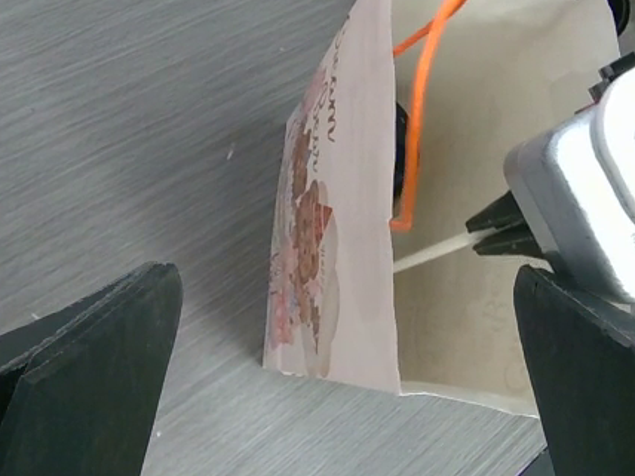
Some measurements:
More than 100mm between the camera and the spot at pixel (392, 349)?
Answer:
Yep
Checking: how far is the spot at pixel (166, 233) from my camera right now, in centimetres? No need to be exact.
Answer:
47cm
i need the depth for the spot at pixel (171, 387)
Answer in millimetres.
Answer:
451mm
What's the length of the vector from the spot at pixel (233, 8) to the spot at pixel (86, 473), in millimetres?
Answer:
479mm
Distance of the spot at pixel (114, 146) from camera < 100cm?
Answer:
Yep
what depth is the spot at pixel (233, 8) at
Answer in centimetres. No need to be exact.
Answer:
51cm
